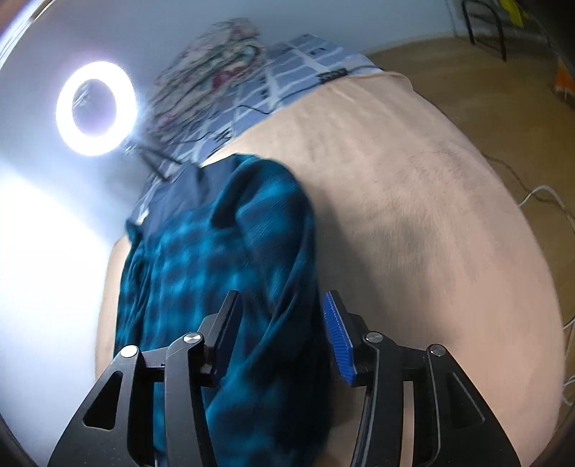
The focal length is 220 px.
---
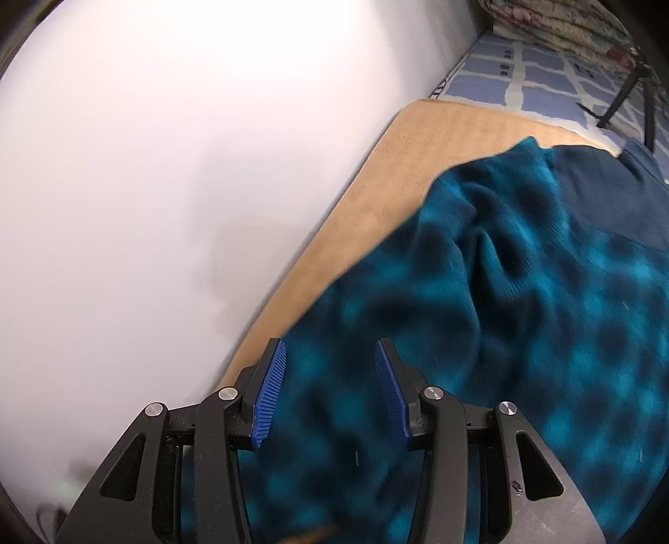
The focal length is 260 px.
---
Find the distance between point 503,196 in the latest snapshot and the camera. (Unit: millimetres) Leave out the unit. 196
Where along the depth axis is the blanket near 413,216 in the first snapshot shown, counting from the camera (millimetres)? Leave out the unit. 169
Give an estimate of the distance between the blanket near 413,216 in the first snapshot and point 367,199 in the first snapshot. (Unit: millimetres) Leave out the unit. 50
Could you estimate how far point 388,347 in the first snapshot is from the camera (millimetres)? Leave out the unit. 68
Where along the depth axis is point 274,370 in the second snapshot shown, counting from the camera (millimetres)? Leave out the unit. 91
